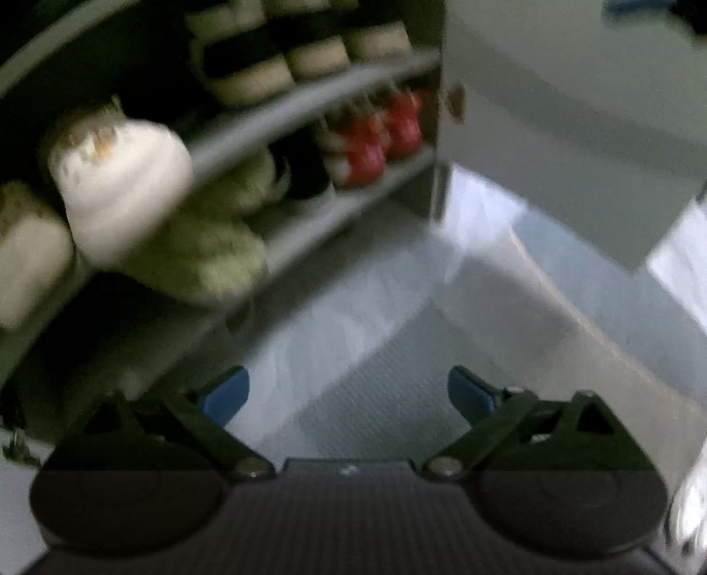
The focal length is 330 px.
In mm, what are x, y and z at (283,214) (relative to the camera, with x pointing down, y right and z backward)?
(-101, -93, -432)

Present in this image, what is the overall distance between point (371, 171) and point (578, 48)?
0.32 metres

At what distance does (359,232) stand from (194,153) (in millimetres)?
420

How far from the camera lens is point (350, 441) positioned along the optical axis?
1.486 feet

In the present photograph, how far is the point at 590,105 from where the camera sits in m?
0.26

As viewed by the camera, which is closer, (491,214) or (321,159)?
(321,159)

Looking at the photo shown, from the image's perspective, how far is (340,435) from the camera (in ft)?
1.51

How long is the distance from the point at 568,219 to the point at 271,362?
1.708ft

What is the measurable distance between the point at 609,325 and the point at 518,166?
0.38 m

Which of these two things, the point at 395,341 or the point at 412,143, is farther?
the point at 395,341

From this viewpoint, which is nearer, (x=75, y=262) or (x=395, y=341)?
(x=75, y=262)

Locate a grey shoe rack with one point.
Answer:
[309,119]

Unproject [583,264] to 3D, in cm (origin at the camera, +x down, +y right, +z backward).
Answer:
(-5.2, 49.3, -57.9)

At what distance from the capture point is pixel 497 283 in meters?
0.54

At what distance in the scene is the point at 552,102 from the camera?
0.30 m

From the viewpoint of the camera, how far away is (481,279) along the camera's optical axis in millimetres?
553

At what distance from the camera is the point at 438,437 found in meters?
0.43

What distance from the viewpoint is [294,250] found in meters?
0.40
